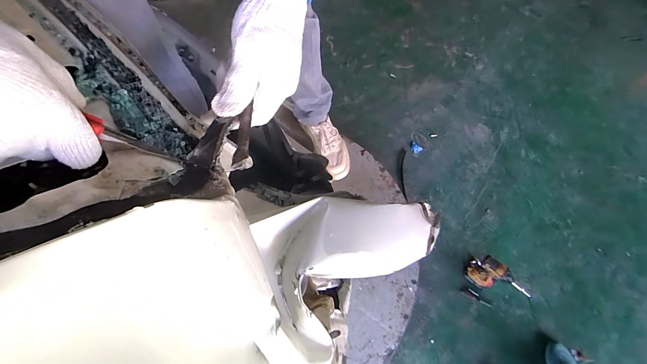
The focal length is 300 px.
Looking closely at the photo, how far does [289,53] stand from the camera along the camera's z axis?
0.28 metres

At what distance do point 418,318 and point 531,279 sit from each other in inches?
23.12

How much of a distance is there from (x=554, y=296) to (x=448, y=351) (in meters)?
0.58

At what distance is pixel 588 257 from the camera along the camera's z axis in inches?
56.25

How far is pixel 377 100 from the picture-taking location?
1.96 meters

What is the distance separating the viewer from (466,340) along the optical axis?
1.30 meters

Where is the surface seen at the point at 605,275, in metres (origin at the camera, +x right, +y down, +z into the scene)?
(1.293, 0.429, 1.373)

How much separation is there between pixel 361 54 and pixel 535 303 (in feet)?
5.73

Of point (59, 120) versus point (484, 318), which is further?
point (484, 318)

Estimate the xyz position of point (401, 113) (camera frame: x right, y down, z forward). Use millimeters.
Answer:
(488, -428, 1871)

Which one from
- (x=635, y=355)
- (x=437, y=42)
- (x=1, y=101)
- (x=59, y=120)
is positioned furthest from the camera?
(x=437, y=42)

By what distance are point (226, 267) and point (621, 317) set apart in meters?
1.82

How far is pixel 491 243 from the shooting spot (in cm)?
150.8

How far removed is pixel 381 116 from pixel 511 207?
88.8 cm

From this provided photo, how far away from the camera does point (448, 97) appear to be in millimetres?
1906

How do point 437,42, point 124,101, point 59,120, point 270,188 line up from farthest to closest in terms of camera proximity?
point 437,42
point 270,188
point 124,101
point 59,120

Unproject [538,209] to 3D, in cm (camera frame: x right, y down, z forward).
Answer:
(112.5, 14.2, 156.2)

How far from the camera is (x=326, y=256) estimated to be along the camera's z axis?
27.6 centimetres

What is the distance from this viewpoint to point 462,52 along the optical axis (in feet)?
6.86

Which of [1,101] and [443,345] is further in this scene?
[443,345]

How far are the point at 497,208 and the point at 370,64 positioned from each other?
47.40 inches

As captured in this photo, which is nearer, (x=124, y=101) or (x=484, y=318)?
(x=124, y=101)

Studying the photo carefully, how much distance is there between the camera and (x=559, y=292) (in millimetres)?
1389
